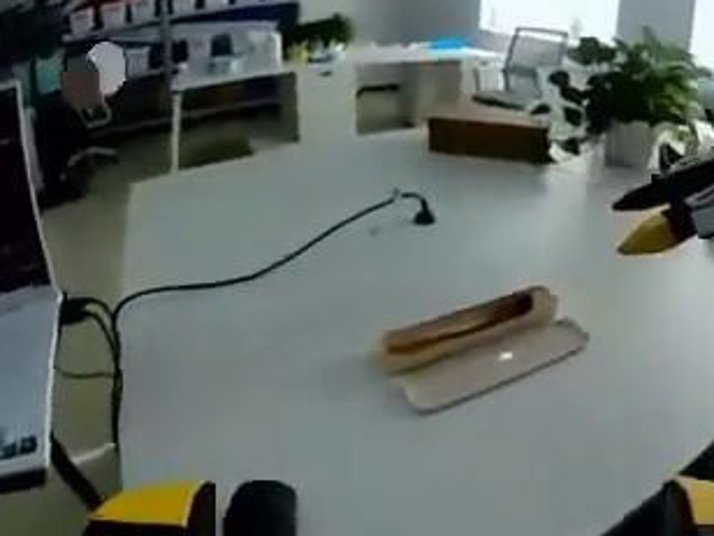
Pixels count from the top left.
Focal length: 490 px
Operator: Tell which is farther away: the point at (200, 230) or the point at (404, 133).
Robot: That would be the point at (404, 133).
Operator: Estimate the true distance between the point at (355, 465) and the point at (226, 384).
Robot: ~19.2 cm
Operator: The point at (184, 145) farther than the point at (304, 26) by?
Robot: Approximately 92.3 cm.
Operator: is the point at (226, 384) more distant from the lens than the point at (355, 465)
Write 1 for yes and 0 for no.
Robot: 1
